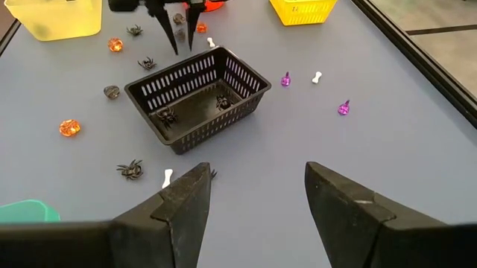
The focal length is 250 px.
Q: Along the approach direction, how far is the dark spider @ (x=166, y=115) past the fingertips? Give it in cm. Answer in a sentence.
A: Only counting the approach direction, the dark spider @ (x=166, y=115) is forward of the fingertip plane by 23.1 centimetres.
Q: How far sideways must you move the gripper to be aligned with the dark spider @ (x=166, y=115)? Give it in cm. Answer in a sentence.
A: To be in line with the dark spider @ (x=166, y=115), the fingertips should slide 10.8 centimetres to the left.
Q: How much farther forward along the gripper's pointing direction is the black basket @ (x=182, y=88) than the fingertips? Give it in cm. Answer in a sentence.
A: Along the tool axis, the black basket @ (x=182, y=88) sits beyond the tool tip by 25.6 centimetres.
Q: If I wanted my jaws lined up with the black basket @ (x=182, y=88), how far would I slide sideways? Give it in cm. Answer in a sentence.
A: Measured sideways from the fingers, the position of the black basket @ (x=182, y=88) is 8.8 centimetres to the left.
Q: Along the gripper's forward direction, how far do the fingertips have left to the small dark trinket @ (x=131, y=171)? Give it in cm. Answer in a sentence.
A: The gripper's remaining advance to be level with the small dark trinket @ (x=131, y=171) is 15.8 centimetres.
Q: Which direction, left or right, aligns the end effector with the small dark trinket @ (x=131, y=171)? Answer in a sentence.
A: To reach the small dark trinket @ (x=131, y=171), the hand has to go left.
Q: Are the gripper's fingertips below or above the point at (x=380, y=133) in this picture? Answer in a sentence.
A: In the picture, the gripper's fingertips are below the point at (x=380, y=133).
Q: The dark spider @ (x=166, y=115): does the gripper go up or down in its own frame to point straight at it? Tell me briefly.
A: Go down.
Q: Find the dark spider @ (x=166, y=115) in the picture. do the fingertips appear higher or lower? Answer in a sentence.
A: The fingertips are lower in the picture.
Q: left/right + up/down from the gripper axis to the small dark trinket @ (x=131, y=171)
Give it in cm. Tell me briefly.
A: It's 13.5 centimetres to the left and 8.8 centimetres down.
